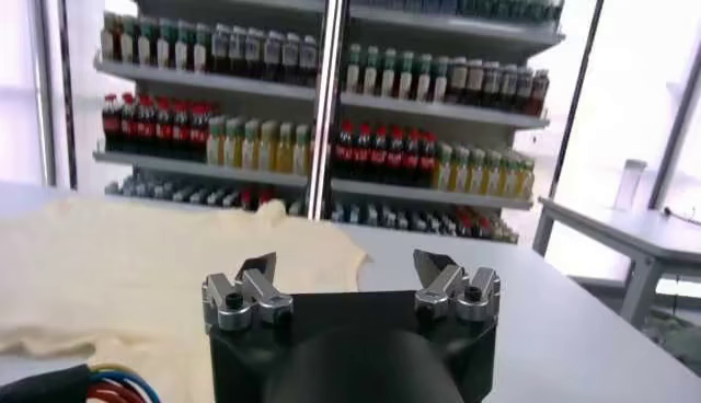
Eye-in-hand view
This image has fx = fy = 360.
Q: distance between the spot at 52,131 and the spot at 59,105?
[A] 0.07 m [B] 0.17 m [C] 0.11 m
B

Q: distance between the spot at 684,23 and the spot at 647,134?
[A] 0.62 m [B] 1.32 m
A

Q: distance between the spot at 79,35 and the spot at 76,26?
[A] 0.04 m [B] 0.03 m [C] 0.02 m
A

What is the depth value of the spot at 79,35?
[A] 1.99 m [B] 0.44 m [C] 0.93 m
A

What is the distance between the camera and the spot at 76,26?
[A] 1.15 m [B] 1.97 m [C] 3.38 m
B

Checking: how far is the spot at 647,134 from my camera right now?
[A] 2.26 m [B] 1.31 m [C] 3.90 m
A

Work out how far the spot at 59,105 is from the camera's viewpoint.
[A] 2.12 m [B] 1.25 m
A

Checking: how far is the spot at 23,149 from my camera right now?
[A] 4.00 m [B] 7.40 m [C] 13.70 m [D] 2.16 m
D

